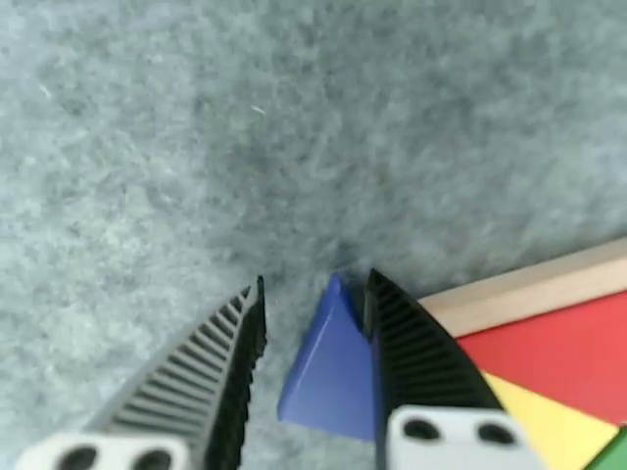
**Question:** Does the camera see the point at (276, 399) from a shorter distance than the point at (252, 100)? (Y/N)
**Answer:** N

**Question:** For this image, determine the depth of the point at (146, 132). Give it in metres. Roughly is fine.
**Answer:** 0.11 m

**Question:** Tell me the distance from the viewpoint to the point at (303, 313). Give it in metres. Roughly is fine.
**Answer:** 0.13 m

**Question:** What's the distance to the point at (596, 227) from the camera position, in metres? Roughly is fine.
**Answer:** 0.12 m

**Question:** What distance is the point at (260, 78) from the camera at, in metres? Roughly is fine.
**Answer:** 0.11 m

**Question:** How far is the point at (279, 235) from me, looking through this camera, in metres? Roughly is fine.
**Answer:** 0.12 m

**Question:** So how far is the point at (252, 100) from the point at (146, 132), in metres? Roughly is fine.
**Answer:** 0.03 m

